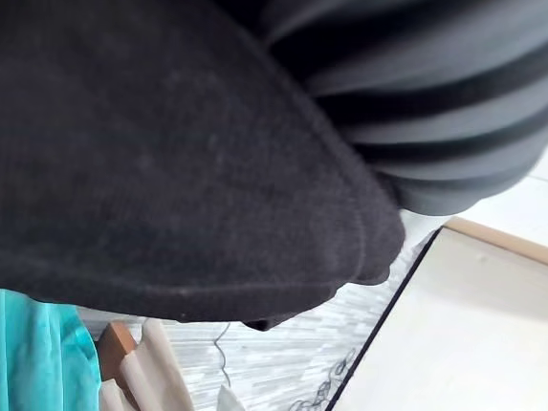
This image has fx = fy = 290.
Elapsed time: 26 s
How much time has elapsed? 26 s
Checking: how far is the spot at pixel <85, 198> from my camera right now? 6.2 centimeters
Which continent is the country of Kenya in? Kenya is in Africa.
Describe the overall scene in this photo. A dark piece of fabric fills much of the upper left, close to the camera, next to a grey ribbed object at the upper right. Below them is a pale, streaky surface with a teal item and some beige and brown items at the lower left. A plain off-white panel with a tan edge is at the lower right.
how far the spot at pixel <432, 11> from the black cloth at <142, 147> 5.8 centimeters
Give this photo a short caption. Dark fabric close to the camera
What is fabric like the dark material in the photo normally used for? Making clothes or coverings
